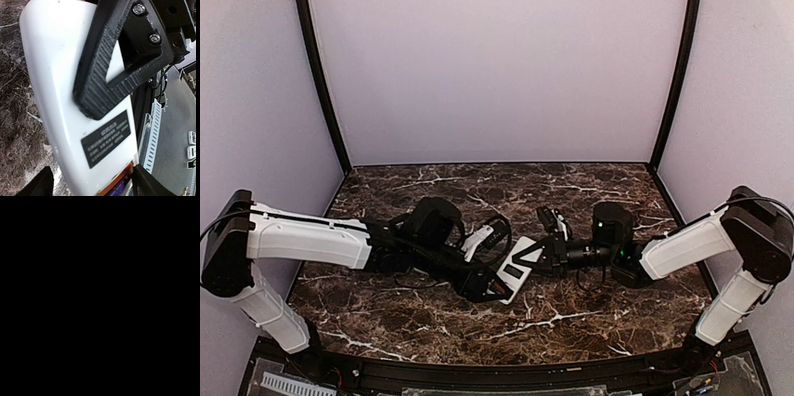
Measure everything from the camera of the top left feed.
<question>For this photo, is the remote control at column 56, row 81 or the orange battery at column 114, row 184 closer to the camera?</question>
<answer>remote control</answer>
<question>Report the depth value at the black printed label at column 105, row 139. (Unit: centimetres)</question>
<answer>6.8</answer>
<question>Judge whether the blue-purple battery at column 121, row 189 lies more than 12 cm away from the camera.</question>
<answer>No</answer>
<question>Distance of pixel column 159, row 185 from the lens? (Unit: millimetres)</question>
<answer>63</answer>
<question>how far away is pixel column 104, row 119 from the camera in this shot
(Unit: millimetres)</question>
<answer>67</answer>
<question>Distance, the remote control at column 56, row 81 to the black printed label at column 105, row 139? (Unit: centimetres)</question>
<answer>3.7</answer>
